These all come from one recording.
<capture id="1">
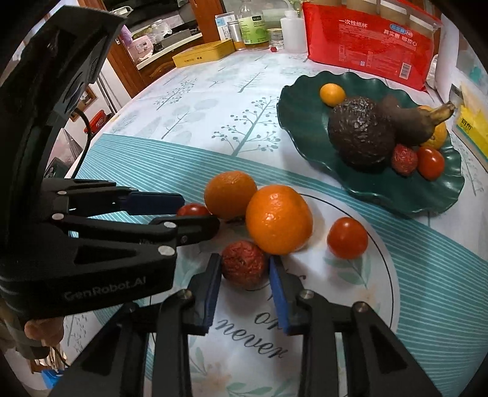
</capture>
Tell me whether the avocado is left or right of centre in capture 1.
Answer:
right
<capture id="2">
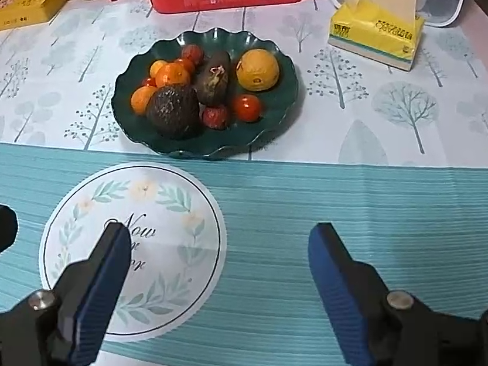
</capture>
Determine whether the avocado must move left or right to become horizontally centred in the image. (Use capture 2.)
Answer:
right
